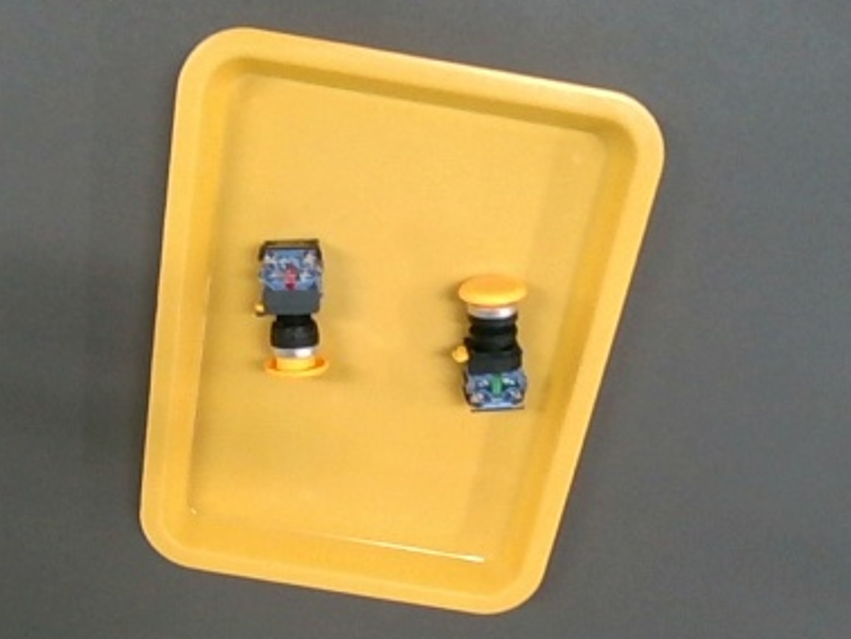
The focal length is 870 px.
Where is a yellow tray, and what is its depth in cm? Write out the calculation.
Location: (354, 480)
Endpoints: (339, 590), (430, 62)
Size in pixels = sqrt((430 - 339)**2 + (590 - 62)**2) = 536 px
Real size ~ 33.1 cm
Distance = focal length * real size / size in pixels = 870 * 33.1 / 536 = 53.7 cm
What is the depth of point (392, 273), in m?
0.525
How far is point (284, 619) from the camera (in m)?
0.622
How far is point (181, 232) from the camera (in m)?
0.493
